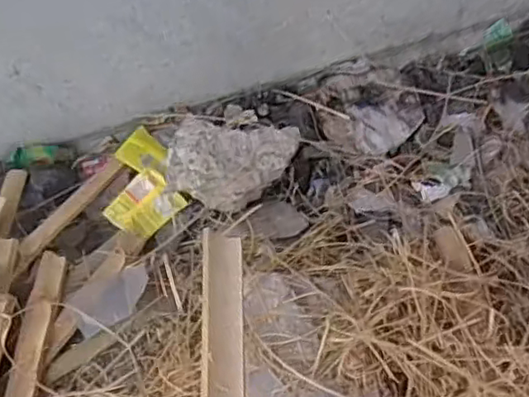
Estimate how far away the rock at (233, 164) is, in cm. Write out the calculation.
Endpoints: (167, 149), (298, 149)
Physical size: about 23.1 cm
Size in pixels = 298 - 167 = 131 px
Focal length: about 620 px
Distance = focal length * physical size / size in pixels = 620 * 23.1 / 131 = 109.3 cm
